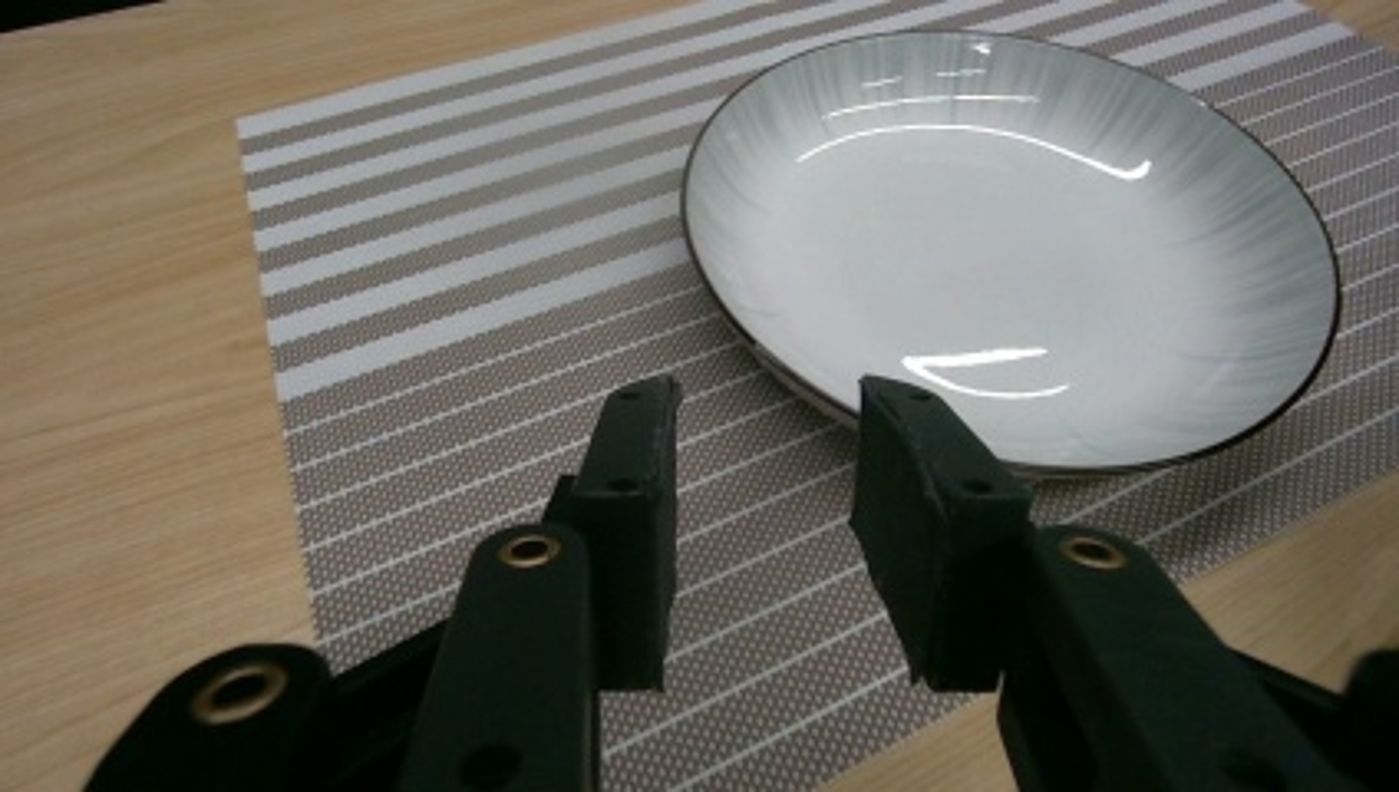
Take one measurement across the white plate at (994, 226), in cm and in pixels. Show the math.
Actual size: about 17.4 cm
Edge pixels: (696, 149), (1323, 346)
Size in the image = sqrt((1323 - 696)^2 + (346 - 149)^2) = 657 px
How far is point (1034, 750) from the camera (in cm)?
6.6
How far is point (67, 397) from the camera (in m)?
0.210
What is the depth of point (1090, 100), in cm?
24.7
